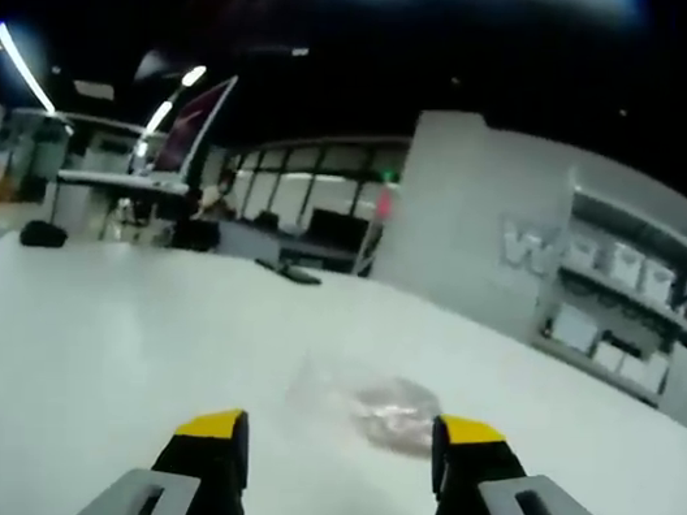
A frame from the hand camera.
Distance (the surface at (535, 281), the surface at (198, 314)) ... 2.64 m
the surface at (535, 281) range from camera ... 2.08 m
the surface at (492, 163) depth ... 2.40 m
distance from camera to the surface at (303, 384) ... 0.21 m
the surface at (198, 314) camera distance ... 0.27 m
distance from the surface at (310, 241) to the surface at (526, 212) ... 2.08 m
distance from the surface at (492, 163) to the surface at (309, 438) ... 2.95 m
